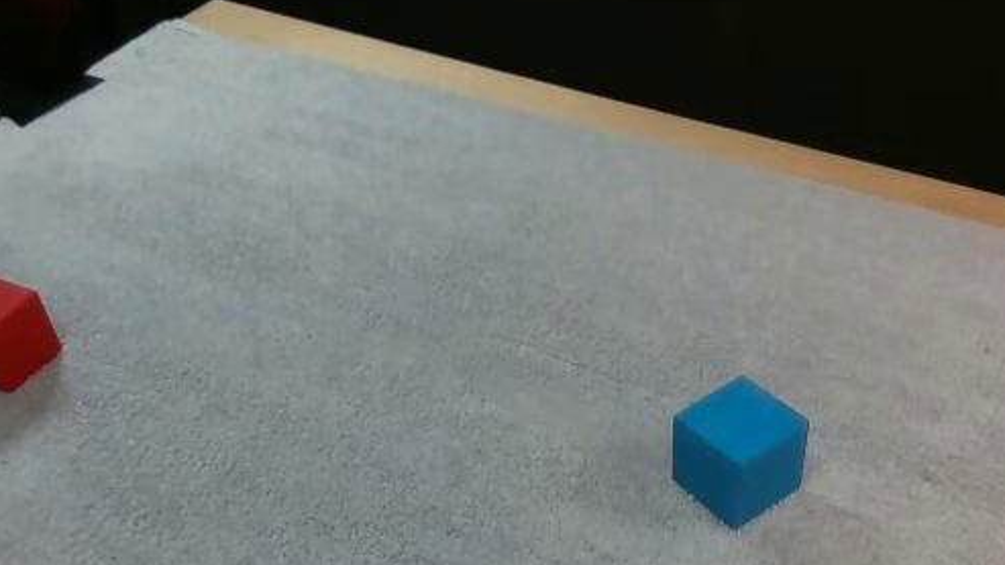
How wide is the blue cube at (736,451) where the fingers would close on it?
5.5 centimeters
